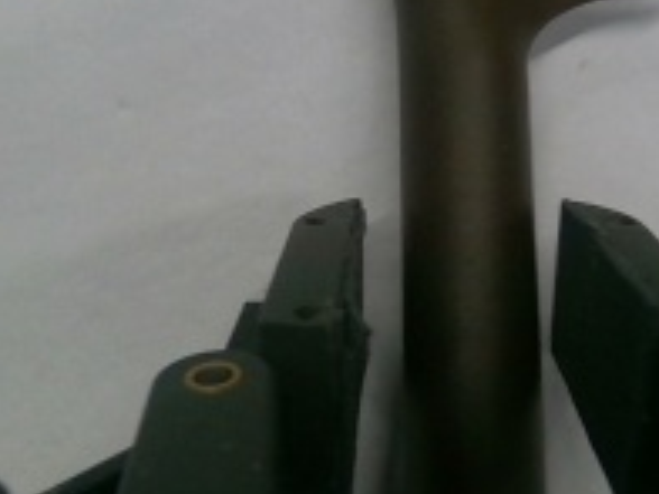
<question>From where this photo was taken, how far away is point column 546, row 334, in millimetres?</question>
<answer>103mm</answer>
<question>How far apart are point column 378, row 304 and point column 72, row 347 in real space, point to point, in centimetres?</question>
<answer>4.8cm</answer>
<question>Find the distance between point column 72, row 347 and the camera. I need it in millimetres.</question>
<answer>116mm</answer>
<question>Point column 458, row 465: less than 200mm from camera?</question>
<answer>Yes</answer>
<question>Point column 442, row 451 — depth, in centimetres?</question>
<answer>8.7cm</answer>
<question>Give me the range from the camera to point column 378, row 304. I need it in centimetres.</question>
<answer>10.5cm</answer>
